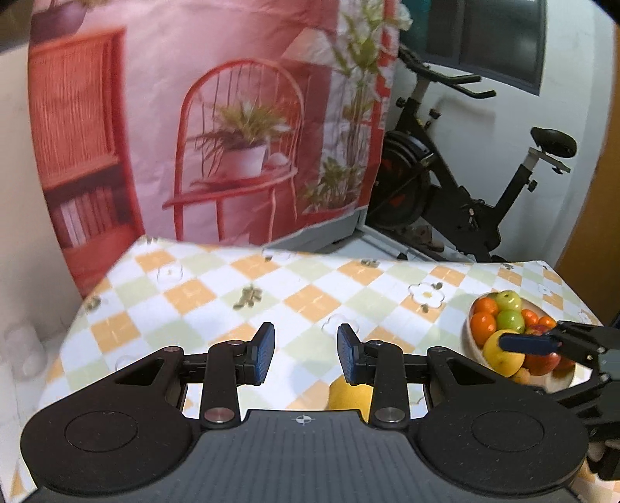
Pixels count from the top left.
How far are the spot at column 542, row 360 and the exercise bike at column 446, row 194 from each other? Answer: 1093 mm
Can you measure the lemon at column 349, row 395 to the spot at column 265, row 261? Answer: 266 mm
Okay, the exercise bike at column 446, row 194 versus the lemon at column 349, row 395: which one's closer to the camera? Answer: The lemon
